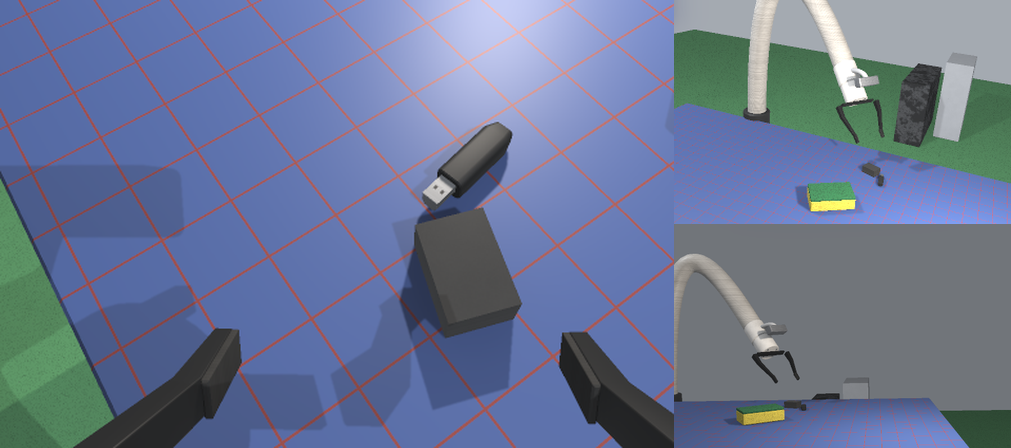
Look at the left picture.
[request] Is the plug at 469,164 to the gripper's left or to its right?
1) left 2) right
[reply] 2
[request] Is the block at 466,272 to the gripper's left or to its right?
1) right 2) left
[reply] 1
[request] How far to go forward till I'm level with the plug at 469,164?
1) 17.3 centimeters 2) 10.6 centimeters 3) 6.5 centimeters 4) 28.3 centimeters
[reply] 2
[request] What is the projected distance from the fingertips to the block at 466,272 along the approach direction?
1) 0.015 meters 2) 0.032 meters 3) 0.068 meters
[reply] 3
